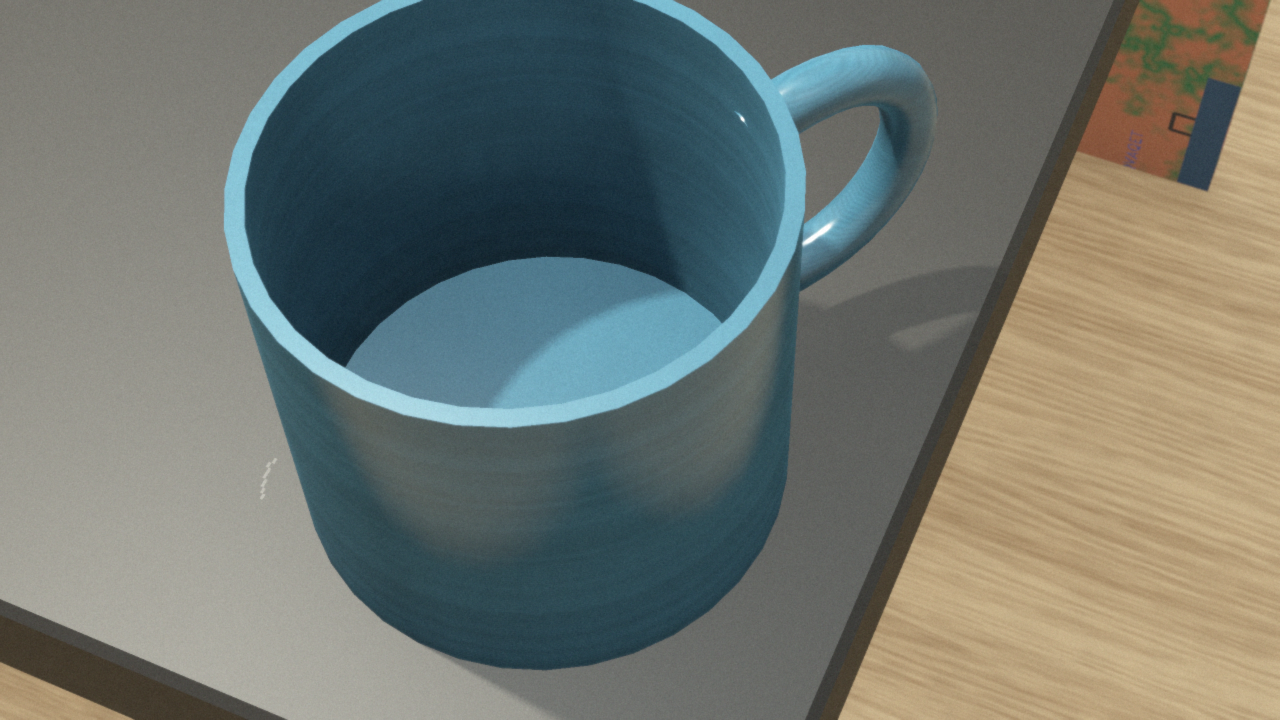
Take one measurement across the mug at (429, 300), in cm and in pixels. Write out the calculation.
Physical size: about 9.0 cm
Opposite edges: (230, 257), (793, 379)
Size in the image = sqrt((793 - 230)^2 + (379 - 257)^2) = 576 px
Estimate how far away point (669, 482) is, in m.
0.312
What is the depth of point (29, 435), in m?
0.380
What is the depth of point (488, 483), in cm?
30.0
